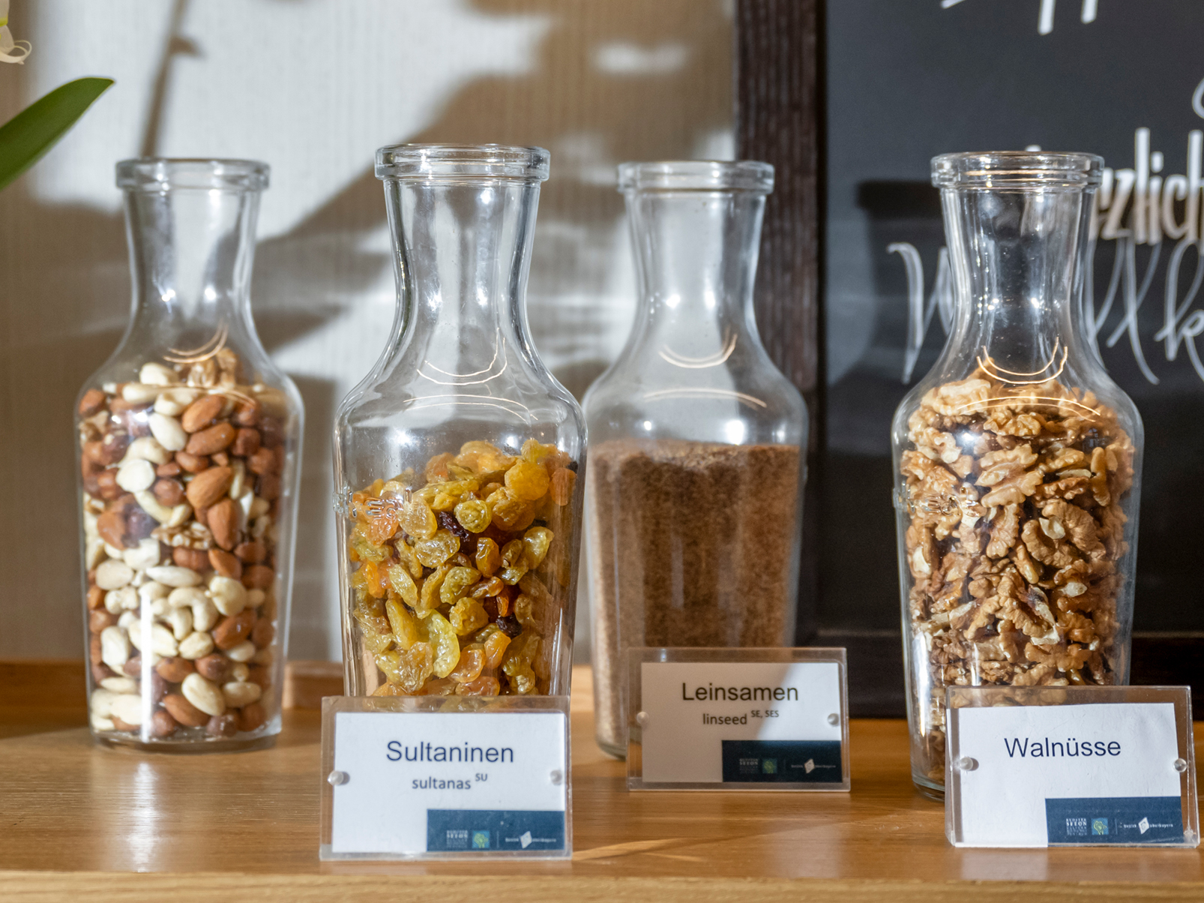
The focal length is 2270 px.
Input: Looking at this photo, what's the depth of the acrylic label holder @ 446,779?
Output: About 28.0 inches.
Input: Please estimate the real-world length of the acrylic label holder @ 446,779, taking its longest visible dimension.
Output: About 3.1 inches.
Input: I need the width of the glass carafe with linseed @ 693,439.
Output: About 3.1 inches.
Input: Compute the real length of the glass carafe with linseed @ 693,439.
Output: About 8.8 inches.
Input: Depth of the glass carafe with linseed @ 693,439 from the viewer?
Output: About 33.0 inches.
